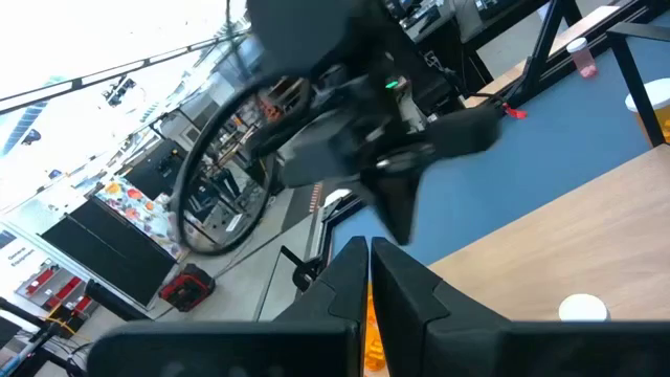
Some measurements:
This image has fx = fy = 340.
Now find how far the point at (173, 21) is from the point at (40, 113). (in feet)
That's roughly 5.5 feet.
Distance of the point at (467, 62) from the lens in feet?
It's roughly 3.4 feet from the lens.
Guess how far the point at (18, 141) is from the lens. (in feet)
Approximately 11.3 feet.
Relative to the point at (512, 305), how far back does the point at (173, 21) sit in feet?
My estimate is 11.4 feet.
Work out how far the point at (601, 213) is from the camera's viewpoint. (in feet)
It's about 1.1 feet away.
